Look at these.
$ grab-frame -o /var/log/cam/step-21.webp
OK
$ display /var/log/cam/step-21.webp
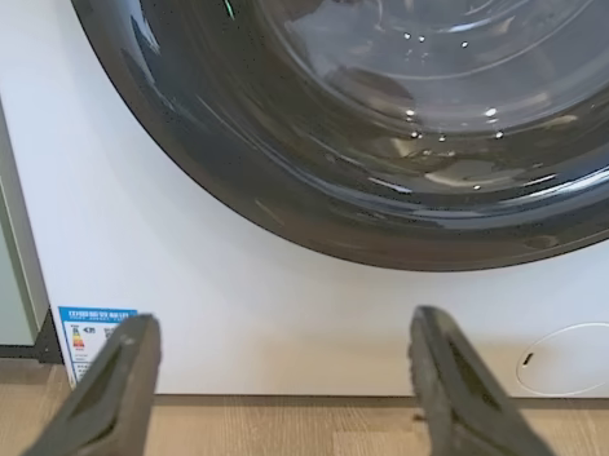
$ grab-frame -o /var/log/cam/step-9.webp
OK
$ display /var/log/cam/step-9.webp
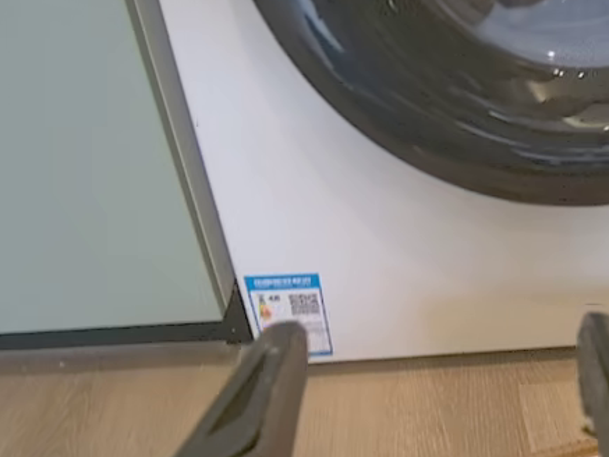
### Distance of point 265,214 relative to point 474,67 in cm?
about 21.5 cm

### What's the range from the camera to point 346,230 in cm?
about 59.1 cm

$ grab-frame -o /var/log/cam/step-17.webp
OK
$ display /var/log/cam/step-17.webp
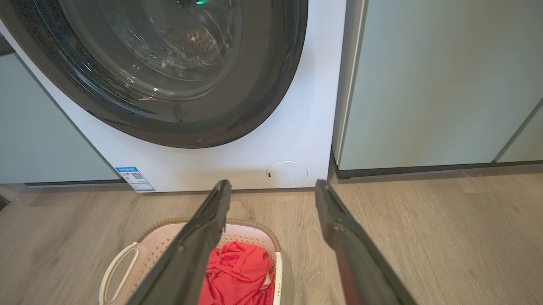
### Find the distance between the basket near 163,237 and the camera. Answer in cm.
about 44.4 cm

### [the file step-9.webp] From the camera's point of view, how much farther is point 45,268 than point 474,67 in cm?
about 18.8 cm

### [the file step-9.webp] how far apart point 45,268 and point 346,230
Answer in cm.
about 27.3 cm

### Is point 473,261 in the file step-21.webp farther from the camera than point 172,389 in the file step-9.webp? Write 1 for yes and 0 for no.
0

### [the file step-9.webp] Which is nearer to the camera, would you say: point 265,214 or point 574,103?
point 574,103

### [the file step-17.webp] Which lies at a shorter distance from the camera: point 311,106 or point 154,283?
point 154,283

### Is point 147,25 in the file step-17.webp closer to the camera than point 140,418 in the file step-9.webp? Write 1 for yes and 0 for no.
1

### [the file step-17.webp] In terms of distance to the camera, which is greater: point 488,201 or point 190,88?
point 488,201

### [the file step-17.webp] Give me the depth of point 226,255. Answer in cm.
about 44.8 cm

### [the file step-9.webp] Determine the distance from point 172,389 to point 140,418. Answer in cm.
about 4.2 cm

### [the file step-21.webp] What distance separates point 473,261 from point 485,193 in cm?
about 5.4 cm

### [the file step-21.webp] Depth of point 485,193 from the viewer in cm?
about 44.7 cm

